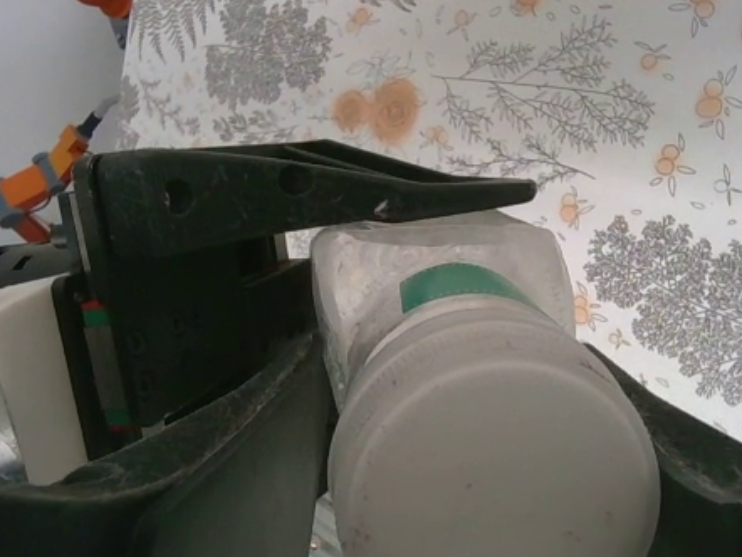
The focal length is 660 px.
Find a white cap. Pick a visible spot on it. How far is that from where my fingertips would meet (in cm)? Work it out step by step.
Where the fingertips would meet: pixel (448, 354), depth ≈ 14.9 cm
White cap: pixel (496, 490), depth ≈ 8.6 cm
Ahead = object depth - fingertip depth = 8.6 - 14.9 = -6.3 cm
Right of the fingertips ≈ 0.7 cm
Down from the fingertips ≈ 1.0 cm
Straight-line distance = √(ahead² + right² + down²) = √((-6.3)² + 0.7² + 1.0²) = 6.4 cm
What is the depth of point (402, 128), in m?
0.458
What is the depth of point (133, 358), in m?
0.148
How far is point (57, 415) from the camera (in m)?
0.141
